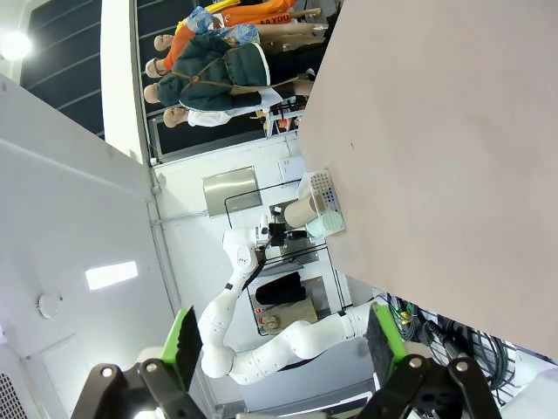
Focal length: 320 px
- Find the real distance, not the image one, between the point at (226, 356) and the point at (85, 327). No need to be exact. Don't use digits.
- One hundred fifty-seven centimetres.
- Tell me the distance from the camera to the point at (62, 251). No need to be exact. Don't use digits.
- One hundred ninety-one centimetres.
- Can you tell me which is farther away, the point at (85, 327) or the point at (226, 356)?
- The point at (85, 327).
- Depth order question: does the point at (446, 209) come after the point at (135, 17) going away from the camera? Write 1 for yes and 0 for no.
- 0
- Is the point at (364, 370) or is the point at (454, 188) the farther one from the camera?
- The point at (364, 370).
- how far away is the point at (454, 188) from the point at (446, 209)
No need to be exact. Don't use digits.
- Four centimetres.
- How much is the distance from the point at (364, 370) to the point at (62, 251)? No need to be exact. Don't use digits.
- Four hundred twelve centimetres.
